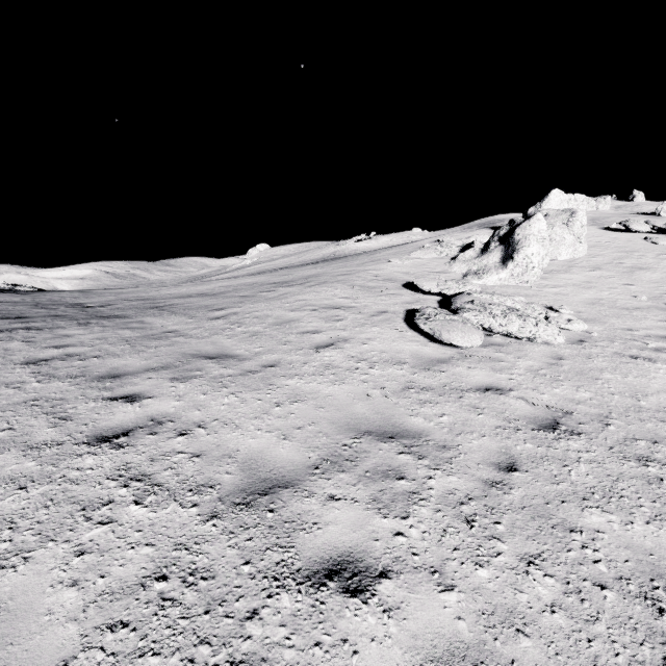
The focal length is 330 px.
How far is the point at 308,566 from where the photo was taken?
2.68 meters

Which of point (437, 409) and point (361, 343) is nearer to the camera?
point (437, 409)

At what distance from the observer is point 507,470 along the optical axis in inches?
149

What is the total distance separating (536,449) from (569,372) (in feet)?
9.74

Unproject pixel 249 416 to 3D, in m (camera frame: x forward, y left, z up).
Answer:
(4.65, 1.17, -1.17)

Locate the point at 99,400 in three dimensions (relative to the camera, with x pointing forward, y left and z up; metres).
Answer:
(5.05, 3.55, -1.02)

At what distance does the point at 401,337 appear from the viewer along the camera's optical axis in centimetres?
761

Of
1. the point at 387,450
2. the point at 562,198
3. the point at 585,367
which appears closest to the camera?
the point at 387,450

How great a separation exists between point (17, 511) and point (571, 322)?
34.5ft

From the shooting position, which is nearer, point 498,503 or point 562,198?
point 498,503

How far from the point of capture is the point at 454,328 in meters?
6.98

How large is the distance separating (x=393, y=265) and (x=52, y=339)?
12124mm

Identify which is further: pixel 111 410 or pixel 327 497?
pixel 111 410

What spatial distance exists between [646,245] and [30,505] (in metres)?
22.5

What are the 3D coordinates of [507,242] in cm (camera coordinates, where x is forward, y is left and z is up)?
(1283, -671, 347)

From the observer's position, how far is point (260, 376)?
19.2 feet

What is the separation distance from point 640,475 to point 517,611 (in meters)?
2.60

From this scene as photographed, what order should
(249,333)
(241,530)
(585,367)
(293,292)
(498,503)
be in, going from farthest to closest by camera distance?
1. (293,292)
2. (249,333)
3. (585,367)
4. (498,503)
5. (241,530)

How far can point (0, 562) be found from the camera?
2643 mm

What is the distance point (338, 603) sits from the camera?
7.97 ft

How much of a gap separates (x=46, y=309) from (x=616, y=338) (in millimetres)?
18855

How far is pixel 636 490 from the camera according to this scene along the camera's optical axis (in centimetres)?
355

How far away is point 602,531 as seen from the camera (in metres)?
3.06
